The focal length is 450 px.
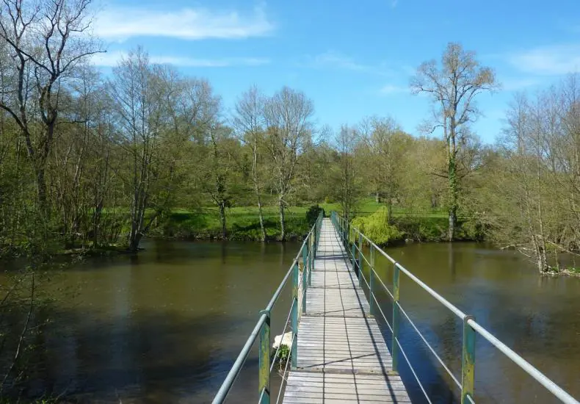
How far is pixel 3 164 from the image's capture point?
7840 mm

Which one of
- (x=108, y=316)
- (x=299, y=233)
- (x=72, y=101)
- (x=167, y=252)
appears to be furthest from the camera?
(x=299, y=233)

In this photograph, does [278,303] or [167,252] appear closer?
[278,303]

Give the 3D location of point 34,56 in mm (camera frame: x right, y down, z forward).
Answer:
(-10745, -6107, 18844)

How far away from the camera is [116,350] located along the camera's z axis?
998 centimetres

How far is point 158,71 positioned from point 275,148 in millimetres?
10208

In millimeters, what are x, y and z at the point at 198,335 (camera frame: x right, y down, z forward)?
(-2257, 3290, 11047)

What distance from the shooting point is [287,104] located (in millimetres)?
32062

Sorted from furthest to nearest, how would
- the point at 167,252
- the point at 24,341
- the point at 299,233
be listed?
the point at 299,233
the point at 167,252
the point at 24,341

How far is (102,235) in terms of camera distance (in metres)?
25.2

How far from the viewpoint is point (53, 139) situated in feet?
62.9

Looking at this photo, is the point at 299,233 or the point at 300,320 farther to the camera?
the point at 299,233

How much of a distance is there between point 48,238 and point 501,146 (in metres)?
21.2

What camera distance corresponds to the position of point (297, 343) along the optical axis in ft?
19.6

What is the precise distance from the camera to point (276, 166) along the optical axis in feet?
102

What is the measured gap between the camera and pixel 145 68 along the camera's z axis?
23594 millimetres

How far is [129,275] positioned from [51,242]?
10622 mm

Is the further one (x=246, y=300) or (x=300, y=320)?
(x=246, y=300)

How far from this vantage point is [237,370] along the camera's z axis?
2113 mm

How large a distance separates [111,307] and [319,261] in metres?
6.42

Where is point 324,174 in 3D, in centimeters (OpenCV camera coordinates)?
(264, -208, 3388)

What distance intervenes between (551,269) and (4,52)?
77.0 feet

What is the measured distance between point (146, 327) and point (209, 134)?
2269 cm
